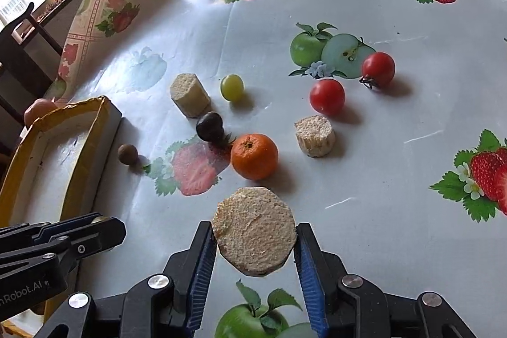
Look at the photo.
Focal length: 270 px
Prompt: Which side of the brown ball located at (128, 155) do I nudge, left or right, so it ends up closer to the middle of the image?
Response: left

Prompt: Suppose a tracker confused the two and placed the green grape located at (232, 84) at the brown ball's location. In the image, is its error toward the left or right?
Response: left

